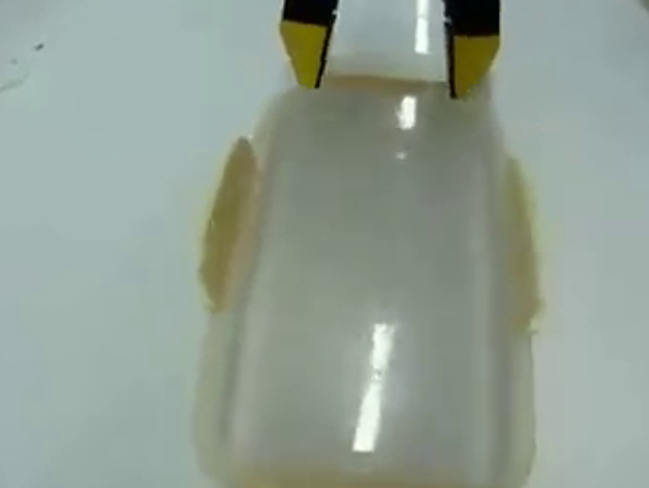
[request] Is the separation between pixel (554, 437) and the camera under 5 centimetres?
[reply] no
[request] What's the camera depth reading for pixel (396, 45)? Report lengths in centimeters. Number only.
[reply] 23.6
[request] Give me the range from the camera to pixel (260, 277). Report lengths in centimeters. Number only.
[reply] 15.3
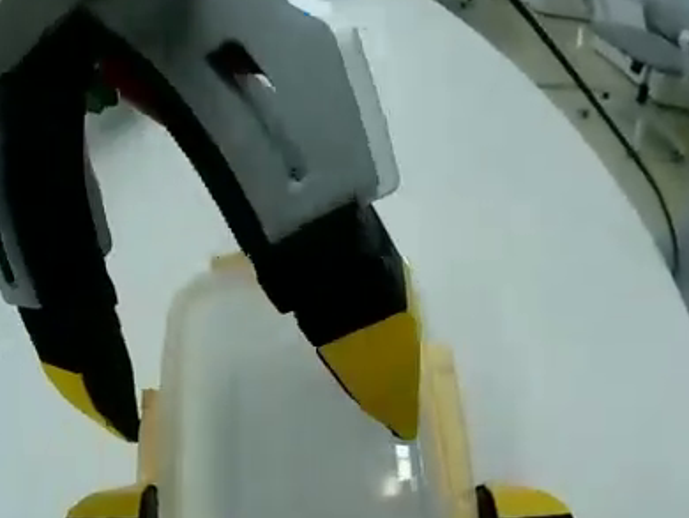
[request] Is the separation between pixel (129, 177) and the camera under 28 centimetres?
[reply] no
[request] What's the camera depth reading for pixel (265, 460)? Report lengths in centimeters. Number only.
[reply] 17.3
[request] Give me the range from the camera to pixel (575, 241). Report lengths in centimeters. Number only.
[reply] 22.2
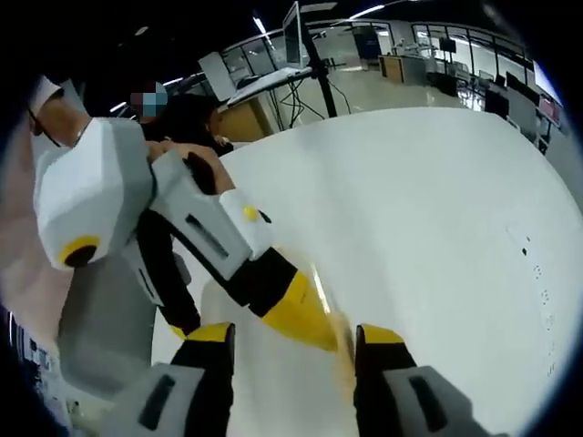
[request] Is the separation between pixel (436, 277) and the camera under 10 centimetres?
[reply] no
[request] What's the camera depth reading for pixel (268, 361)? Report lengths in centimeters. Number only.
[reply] 16.8
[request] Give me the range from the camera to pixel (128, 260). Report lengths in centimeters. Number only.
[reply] 10.8
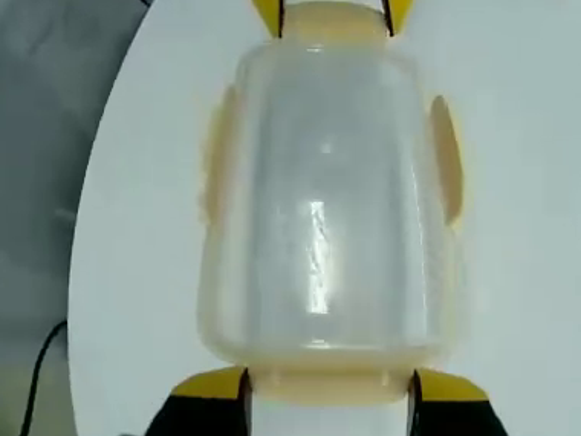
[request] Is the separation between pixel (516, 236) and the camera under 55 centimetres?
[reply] yes
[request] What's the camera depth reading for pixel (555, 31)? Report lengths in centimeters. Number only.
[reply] 29.1
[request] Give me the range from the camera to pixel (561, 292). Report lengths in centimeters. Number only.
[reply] 20.4
